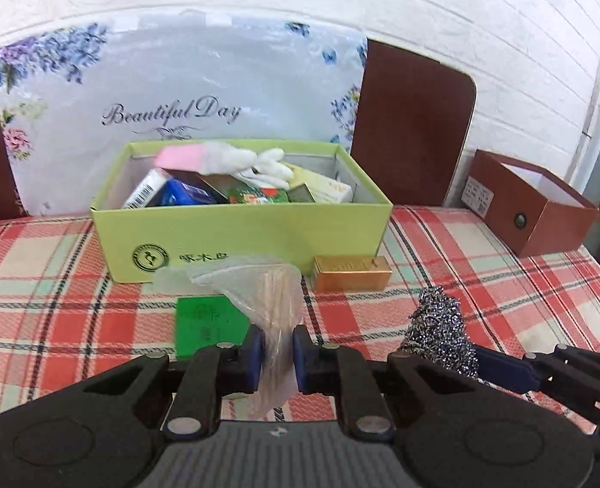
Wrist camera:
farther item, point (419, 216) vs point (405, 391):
Point (419, 216)
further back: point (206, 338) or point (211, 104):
Point (211, 104)
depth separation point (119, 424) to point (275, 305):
93 mm
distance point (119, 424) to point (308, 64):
397 mm
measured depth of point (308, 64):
349 mm
